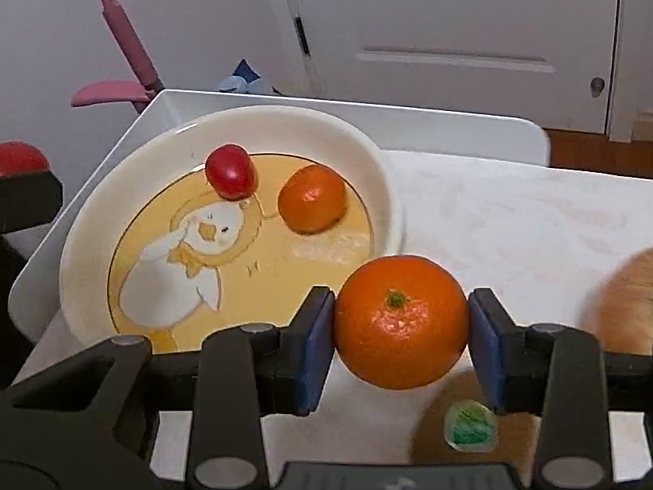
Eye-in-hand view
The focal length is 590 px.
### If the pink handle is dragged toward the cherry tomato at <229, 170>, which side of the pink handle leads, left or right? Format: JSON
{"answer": "right"}

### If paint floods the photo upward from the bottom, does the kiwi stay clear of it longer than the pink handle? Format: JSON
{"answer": "no"}

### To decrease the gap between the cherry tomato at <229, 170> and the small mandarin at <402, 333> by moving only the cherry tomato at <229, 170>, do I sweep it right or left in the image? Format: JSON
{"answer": "right"}

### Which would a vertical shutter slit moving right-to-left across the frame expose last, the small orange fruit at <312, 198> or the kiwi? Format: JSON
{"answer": "the small orange fruit"}

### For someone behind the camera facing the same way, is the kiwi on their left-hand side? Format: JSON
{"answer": "no"}

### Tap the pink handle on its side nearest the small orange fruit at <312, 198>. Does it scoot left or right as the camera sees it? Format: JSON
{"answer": "left"}

